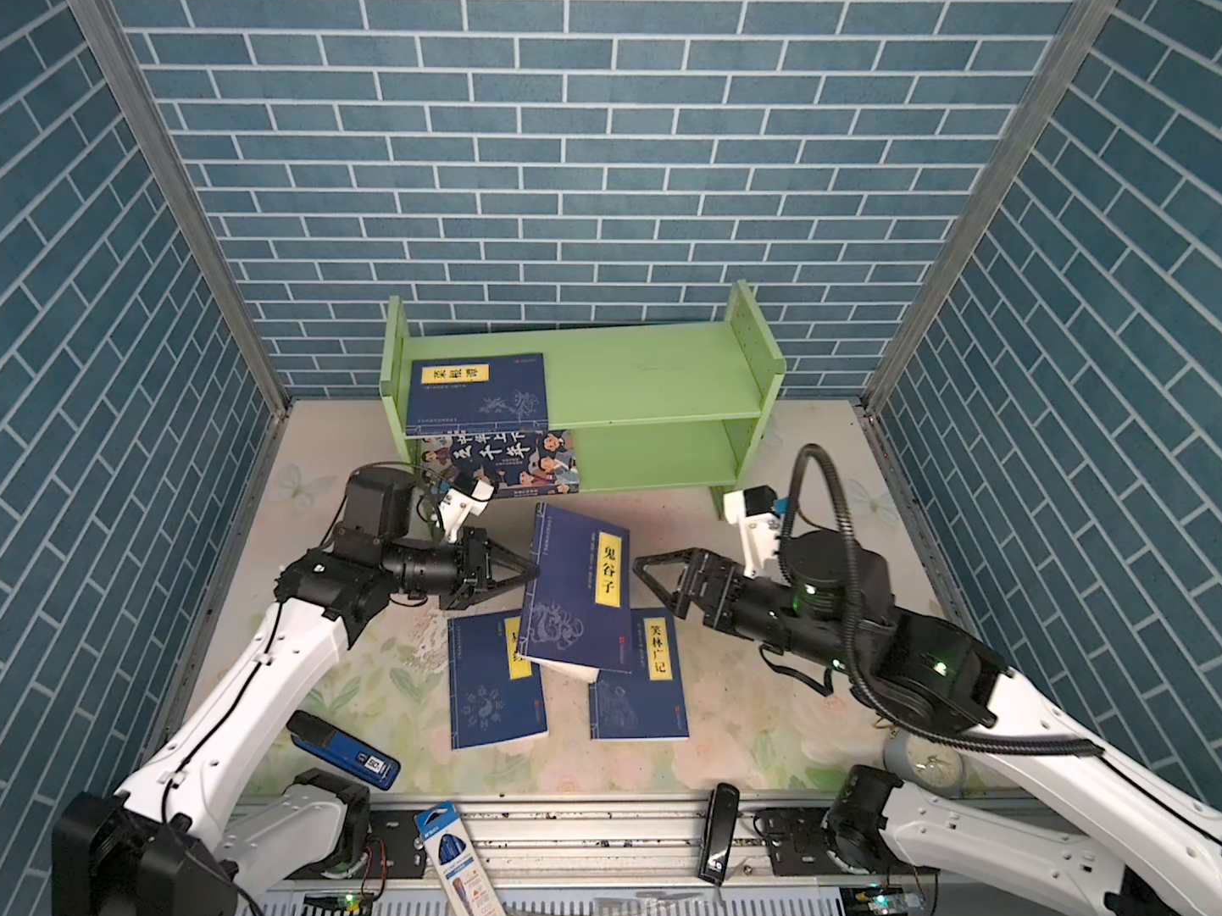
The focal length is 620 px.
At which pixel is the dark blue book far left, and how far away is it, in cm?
(464, 632), 92.8 cm
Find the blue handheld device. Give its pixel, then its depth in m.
(323, 738), 0.793 m
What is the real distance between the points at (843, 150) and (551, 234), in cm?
44.7
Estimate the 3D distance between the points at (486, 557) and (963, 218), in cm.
91.7
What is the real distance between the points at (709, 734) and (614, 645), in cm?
26.2
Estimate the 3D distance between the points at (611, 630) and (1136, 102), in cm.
85.6
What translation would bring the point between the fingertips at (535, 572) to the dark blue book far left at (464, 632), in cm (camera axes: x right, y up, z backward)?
-11.1, -12.9, -21.1
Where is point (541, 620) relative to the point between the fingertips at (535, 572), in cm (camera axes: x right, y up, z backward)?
0.8, -5.0, 2.2
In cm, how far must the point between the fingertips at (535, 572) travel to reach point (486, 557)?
6.9
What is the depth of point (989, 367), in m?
0.95
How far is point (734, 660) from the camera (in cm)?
90.5
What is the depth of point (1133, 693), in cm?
71.3
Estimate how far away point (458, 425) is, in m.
0.81
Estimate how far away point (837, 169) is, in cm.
93.5
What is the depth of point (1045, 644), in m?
0.84
